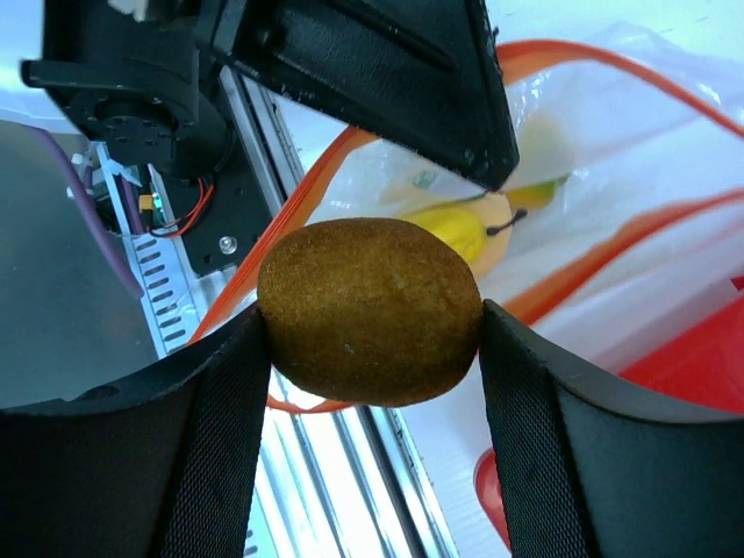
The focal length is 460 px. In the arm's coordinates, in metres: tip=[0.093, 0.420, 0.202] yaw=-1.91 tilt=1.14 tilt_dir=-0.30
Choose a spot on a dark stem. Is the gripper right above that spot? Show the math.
Dark stem: at (498, 229)
Spot straight below the gripper: (373, 334)
Gap right in the picture ≈ 0.070 m
Gap up in the picture ≈ 0.095 m
Picture right, in the arm's axes = (cos(yaw), sin(yaw)) = (cos(-1.91), sin(-1.91)) = (-0.333, -0.943)
Picture up, in the arm's axes = (-sin(yaw), cos(yaw)) = (0.943, -0.333)
Move = gap right · picture right + gap up · picture up = 0.070 · (-0.333, -0.943) + 0.095 · (0.943, -0.333) = (0.066, -0.098) m
Target = tip + move = (0.093, 0.420) + (0.066, -0.098) = (0.159, 0.322) m
Length of the move = √(0.066² + (-0.098)²) = 0.118 m
Lined up (within 0.02 m)? 0.118 ≥ 0.02, so no
